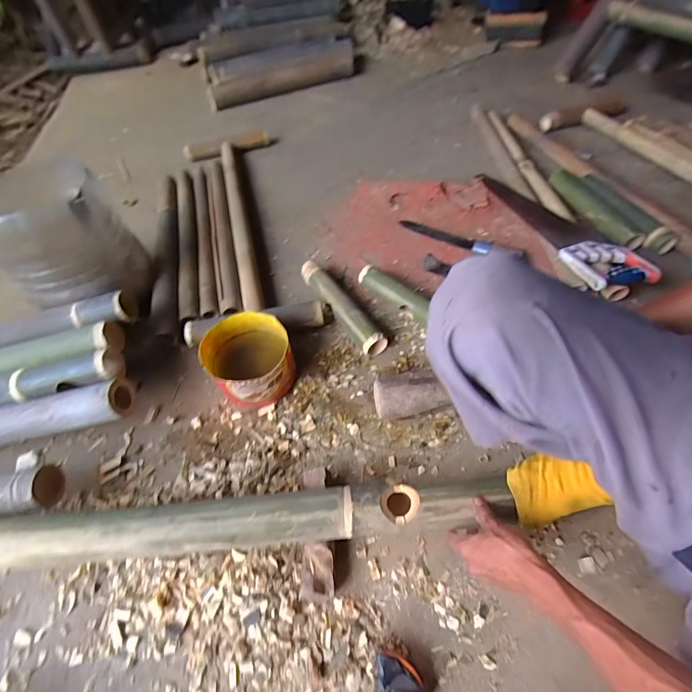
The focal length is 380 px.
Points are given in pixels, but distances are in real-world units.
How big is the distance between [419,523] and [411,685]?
0.166 meters

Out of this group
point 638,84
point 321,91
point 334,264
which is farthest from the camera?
point 321,91

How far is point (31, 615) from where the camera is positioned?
1.697ft

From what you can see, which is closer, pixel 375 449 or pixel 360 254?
pixel 375 449

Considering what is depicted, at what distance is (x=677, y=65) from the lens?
1.187m

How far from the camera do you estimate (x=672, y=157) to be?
0.905 m

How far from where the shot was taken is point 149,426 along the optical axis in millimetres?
687

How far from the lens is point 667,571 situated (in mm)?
384

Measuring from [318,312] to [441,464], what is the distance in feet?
1.163

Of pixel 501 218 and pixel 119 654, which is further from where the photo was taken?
pixel 501 218

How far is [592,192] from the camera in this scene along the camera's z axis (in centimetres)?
87.6

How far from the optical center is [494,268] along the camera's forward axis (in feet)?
0.872

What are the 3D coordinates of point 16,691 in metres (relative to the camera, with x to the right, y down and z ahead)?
(-0.403, 0.422, 0.468)

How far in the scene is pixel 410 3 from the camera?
4.695 feet

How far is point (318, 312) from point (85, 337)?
0.407 metres

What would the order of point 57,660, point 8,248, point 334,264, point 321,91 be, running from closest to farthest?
point 57,660 → point 8,248 → point 334,264 → point 321,91

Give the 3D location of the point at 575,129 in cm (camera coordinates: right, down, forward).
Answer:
(65.1, -61.3, 108.4)

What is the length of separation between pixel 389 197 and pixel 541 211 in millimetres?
361

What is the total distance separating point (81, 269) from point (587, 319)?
2.628ft

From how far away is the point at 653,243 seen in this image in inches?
31.26

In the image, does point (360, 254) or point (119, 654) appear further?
point (360, 254)

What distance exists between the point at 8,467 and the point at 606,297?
112.6 cm

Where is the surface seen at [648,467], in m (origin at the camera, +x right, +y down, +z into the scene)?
(0.240, 0.096, 0.303)
